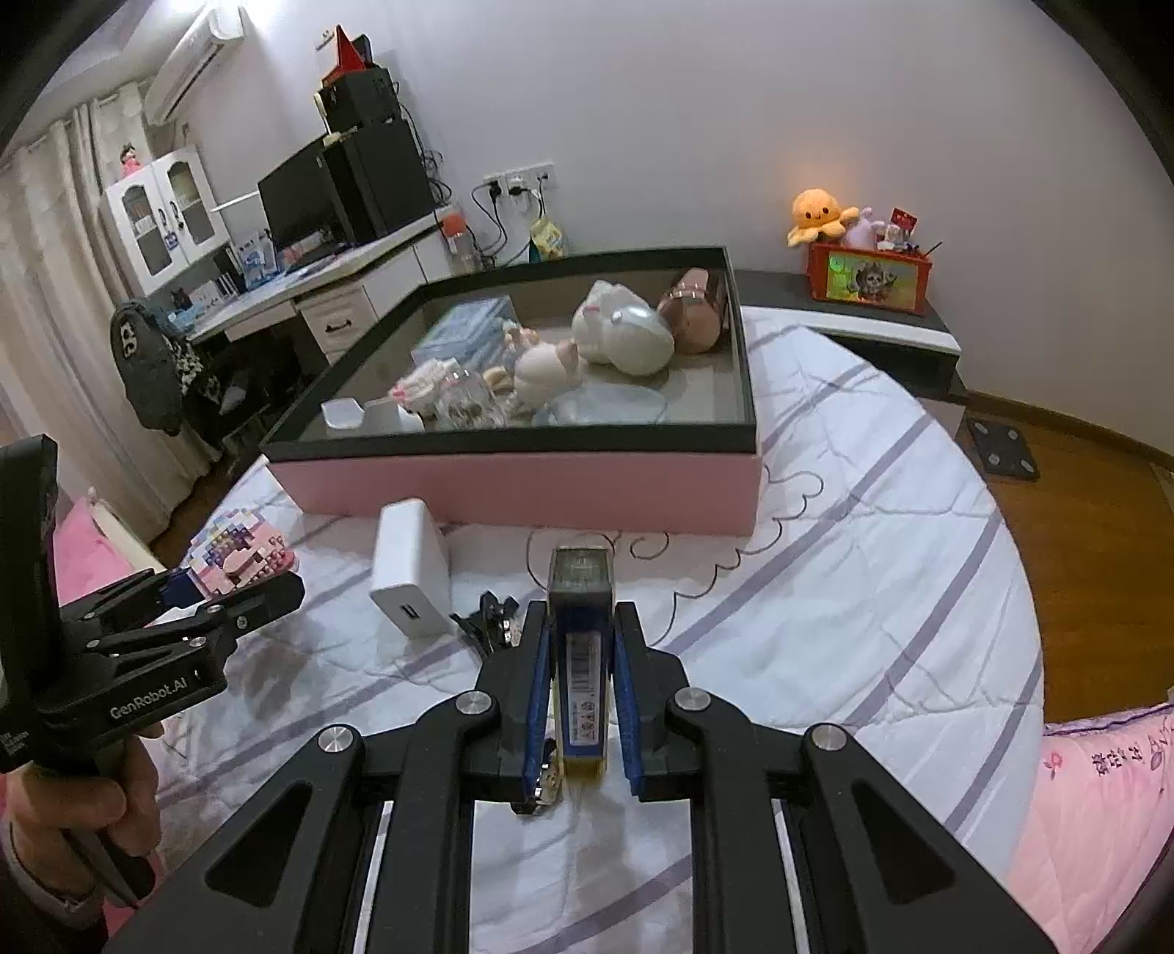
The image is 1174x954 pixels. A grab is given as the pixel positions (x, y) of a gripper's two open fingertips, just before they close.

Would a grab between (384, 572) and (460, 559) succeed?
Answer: Yes

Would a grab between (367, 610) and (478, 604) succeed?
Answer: Yes

